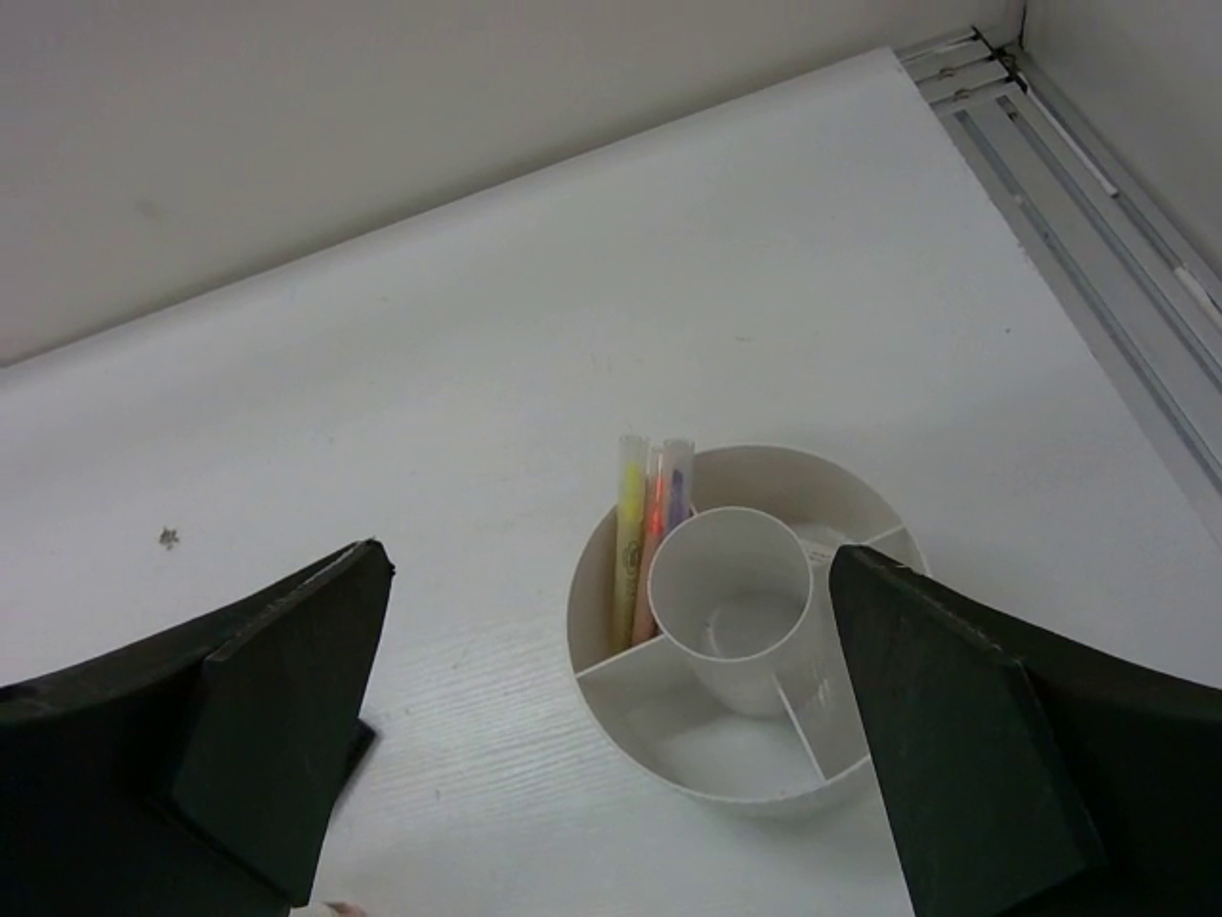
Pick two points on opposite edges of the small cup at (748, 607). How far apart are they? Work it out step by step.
Real size ~ 8.4 cm
Endpoints: (684, 524), (807, 683)
Apparent size = sqrt((807 - 684)**2 + (683 - 524)**2) = 201 px
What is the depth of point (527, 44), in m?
0.541
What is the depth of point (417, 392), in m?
0.543
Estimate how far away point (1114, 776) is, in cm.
6.5
